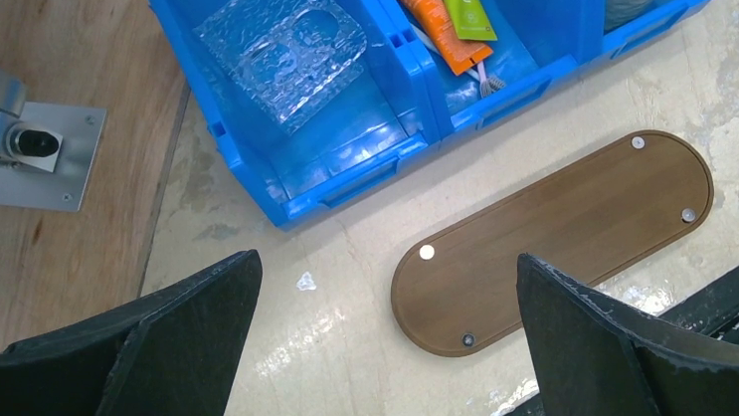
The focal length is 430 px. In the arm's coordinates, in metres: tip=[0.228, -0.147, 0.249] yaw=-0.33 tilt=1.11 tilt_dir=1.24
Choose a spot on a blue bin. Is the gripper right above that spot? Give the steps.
Blue bin: at (410, 105)
Going straight down, the gripper lands at: (400, 289)
Gap right in the image ≈ 0.008 m
Gap up in the image ≈ 0.141 m
Image right, in the arm's axes = (cos(yaw), sin(yaw)) = (cos(-0.33), sin(-0.33)) = (0.946, -0.324)
Image up, in the arm's axes = (-sin(yaw), cos(yaw)) = (0.324, 0.946)
Move = gap right · image right + gap up · image up = 0.008 · (0.946, -0.324) + 0.141 · (0.324, 0.946) = (0.053, 0.131) m
Target = tip + move = (0.228, -0.147) + (0.053, 0.131) = (0.281, -0.016) m
Distance to move = √(0.053² + 0.131²) = 0.141 m
Lined up (within 0.02 m)? 0.141 ≥ 0.02, so no
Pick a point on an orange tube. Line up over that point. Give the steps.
Orange tube: at (462, 53)
Going straight down, the gripper lands at: (400, 289)
Gap right in the image ≈ 0.059 m
Gap up in the image ≈ 0.221 m
Image right, in the arm's axes = (cos(yaw), sin(yaw)) = (cos(-0.33), sin(-0.33)) = (0.946, -0.324)
Image up, in the arm's axes = (-sin(yaw), cos(yaw)) = (0.324, 0.946)
Move = gap right · image right + gap up · image up = 0.059 · (0.946, -0.324) + 0.221 · (0.324, 0.946) = (0.127, 0.190) m
Target = tip + move = (0.228, -0.147) + (0.127, 0.190) = (0.355, 0.043) m
Distance to move = √(0.127² + 0.190²) = 0.229 m
Lined up already (within 0.02 m)? 0.229 ≥ 0.02, so no
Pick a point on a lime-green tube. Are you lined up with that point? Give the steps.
Lime-green tube: at (465, 9)
Going straight down, the gripper lands at: (400, 289)
Gap right in the image ≈ 0.061 m
Gap up in the image ≈ 0.261 m
Image right, in the arm's axes = (cos(yaw), sin(yaw)) = (cos(-0.33), sin(-0.33)) = (0.946, -0.324)
Image up, in the arm's axes = (-sin(yaw), cos(yaw)) = (0.324, 0.946)
Move = gap right · image right + gap up · image up = 0.061 · (0.946, -0.324) + 0.261 · (0.324, 0.946) = (0.142, 0.227) m
Target = tip + move = (0.228, -0.147) + (0.142, 0.227) = (0.370, 0.080) m
Distance to move = √(0.142² + 0.227²) = 0.268 m
Lined up (within 0.02 m)? 0.268 ≥ 0.02, so no
